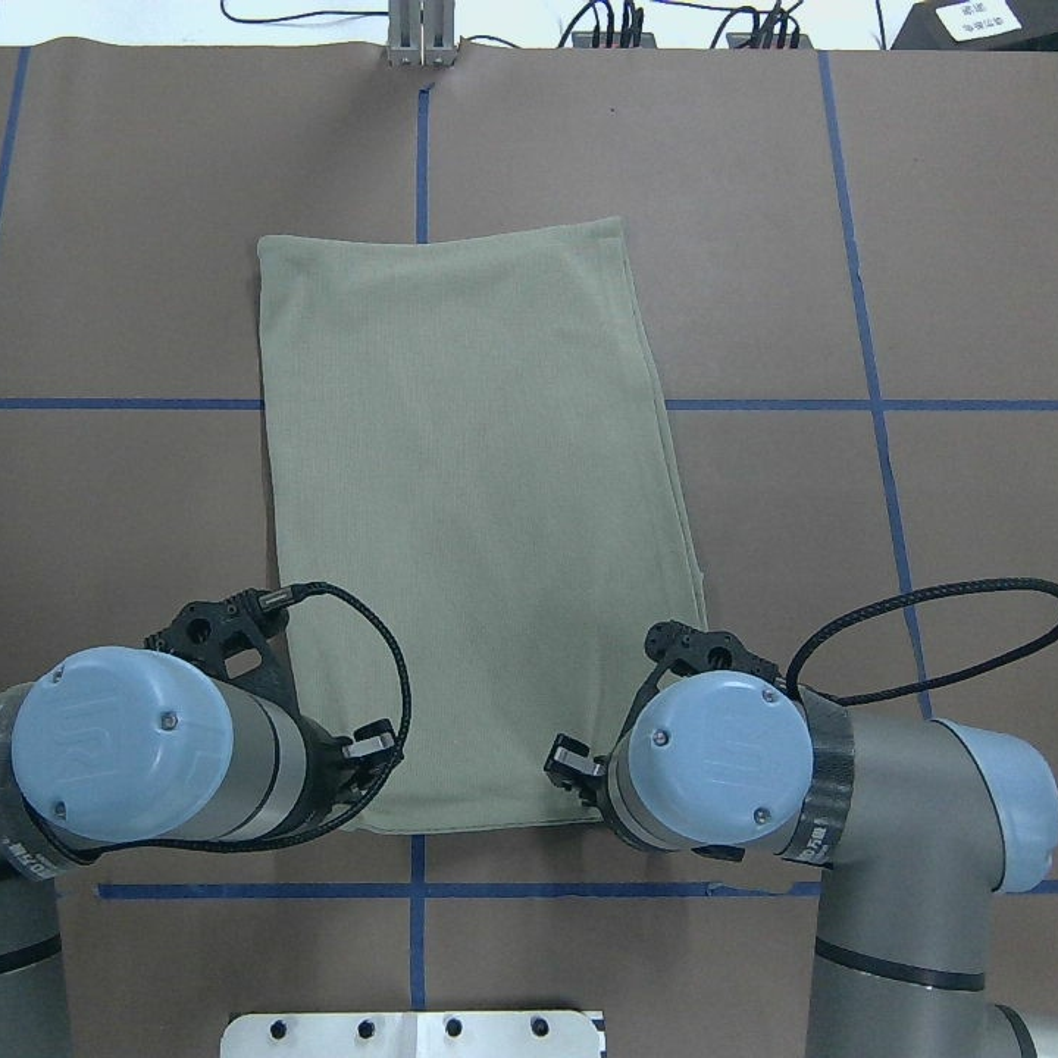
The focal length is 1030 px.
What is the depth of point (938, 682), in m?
0.821
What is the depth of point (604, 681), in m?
0.814
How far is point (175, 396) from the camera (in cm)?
89.8
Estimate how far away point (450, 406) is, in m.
0.889
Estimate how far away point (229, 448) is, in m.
0.889
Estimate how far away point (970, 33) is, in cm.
108.5
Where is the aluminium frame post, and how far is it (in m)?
(420, 33), 0.991 m
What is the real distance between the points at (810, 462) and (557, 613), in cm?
26.4
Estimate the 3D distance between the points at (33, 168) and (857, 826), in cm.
91.0
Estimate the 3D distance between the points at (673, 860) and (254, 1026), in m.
0.322
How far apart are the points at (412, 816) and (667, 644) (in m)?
0.256
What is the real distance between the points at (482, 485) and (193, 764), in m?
0.486
